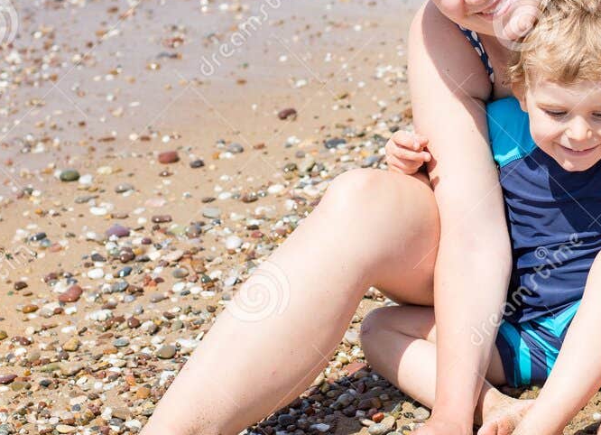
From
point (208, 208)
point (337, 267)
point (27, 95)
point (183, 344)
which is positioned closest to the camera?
point (337, 267)

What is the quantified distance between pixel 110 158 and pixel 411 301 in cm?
269

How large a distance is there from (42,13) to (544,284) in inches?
201

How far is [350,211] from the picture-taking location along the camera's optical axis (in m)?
4.04

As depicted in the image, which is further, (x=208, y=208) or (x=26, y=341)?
(x=208, y=208)

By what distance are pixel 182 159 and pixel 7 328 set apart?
1.61 m

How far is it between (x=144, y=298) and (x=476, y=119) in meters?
1.80

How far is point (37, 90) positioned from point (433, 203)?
384 cm

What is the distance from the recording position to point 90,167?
261 inches

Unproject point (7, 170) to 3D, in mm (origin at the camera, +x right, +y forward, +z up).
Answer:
(-1469, 6681, 241)

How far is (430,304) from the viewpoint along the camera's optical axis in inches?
176

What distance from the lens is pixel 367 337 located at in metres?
4.58

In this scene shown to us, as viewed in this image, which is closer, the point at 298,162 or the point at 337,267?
the point at 337,267

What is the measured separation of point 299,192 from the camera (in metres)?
6.18

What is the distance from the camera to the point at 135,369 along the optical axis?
487cm

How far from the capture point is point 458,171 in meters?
4.23

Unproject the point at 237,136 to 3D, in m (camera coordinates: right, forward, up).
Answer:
(-0.32, 6.80, 0.42)

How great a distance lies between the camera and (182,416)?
3.89 m

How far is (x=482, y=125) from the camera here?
430cm

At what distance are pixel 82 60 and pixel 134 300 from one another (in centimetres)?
277

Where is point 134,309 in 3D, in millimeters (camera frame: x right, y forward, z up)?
(-665, 5343, -369)

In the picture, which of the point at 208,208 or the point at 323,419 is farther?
the point at 208,208

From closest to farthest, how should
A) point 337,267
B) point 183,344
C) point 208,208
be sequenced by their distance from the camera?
1. point 337,267
2. point 183,344
3. point 208,208
